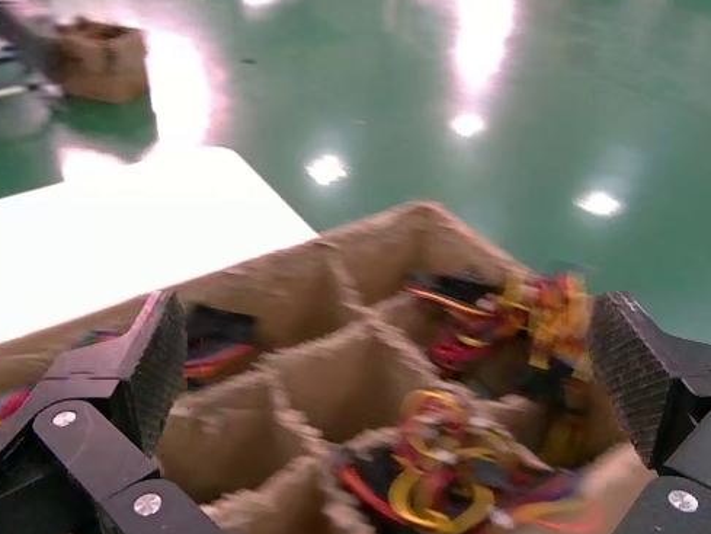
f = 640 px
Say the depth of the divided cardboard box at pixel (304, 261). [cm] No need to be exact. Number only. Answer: 48
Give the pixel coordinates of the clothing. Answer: not in frame
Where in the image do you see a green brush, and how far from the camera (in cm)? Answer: not in the image
